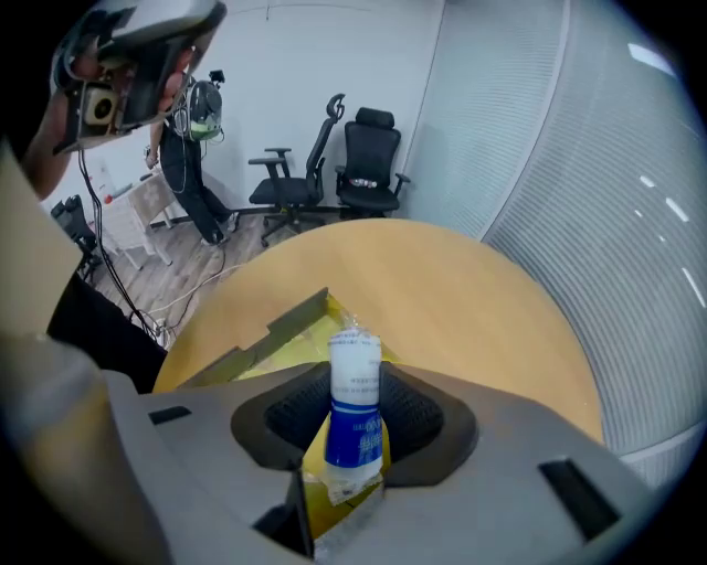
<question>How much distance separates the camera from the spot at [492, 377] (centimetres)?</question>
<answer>19.4</answer>
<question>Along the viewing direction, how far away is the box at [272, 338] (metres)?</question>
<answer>0.165</answer>
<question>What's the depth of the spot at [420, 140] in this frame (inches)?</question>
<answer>42.3</answer>
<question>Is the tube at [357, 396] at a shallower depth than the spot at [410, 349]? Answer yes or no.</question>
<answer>yes</answer>
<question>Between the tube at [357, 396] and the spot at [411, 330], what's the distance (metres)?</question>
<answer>0.170</answer>
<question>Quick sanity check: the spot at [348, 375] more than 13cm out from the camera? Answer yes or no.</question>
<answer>no</answer>
